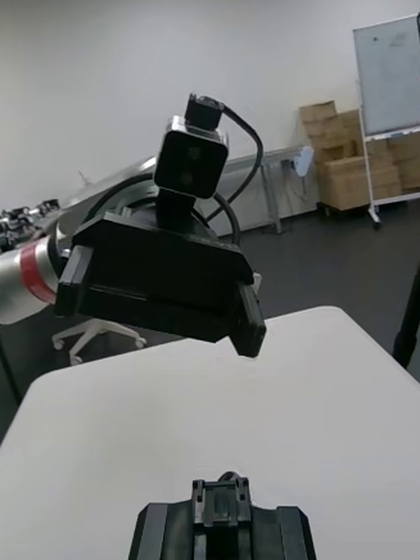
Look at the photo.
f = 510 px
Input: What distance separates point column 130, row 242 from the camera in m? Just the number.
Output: 0.3
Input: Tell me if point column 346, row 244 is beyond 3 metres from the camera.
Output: Yes.
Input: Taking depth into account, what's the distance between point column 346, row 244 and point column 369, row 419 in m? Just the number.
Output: 3.8
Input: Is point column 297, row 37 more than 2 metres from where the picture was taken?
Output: Yes.
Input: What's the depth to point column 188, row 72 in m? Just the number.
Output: 4.9
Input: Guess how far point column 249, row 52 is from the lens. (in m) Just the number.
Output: 4.9
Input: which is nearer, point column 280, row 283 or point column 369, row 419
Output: point column 369, row 419
